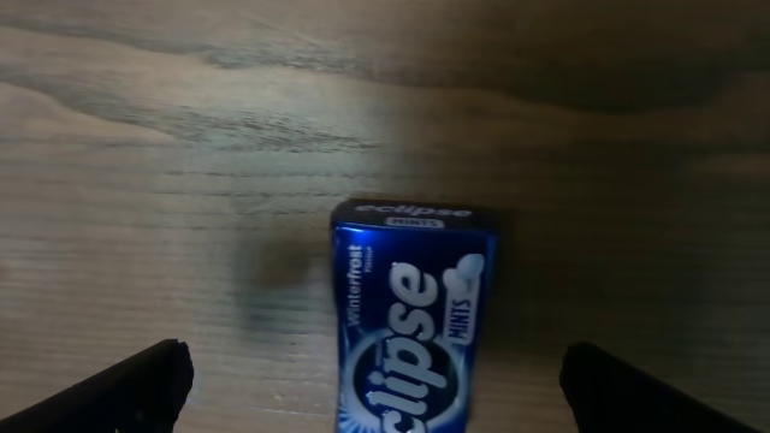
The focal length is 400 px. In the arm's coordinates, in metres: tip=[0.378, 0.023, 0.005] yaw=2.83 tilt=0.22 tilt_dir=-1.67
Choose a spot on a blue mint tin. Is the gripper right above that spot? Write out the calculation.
Blue mint tin: at (413, 247)
Where the gripper would land: (383, 341)
Gap right in the picture ≈ 0.007 m
Gap up in the picture ≈ 0.025 m
Picture right, in the arm's axes = (cos(yaw), sin(yaw)) = (cos(2.83), sin(2.83)) = (-0.952, 0.307)
Picture up, in the arm's axes = (-sin(yaw), cos(yaw)) = (-0.307, -0.952)
Move = gap right × picture right + gap up × picture up = 0.007 × (-0.952, 0.307) + 0.025 × (-0.307, -0.952) = (-0.014, -0.022) m
Goal = tip + move = (0.378, 0.023) + (-0.014, -0.022) = (0.364, 0.001) m
Distance to move = √((-0.014)² + (-0.022)²) = 0.026 m
Lined up (within 0.02 m)? 0.026 ≥ 0.02, so no
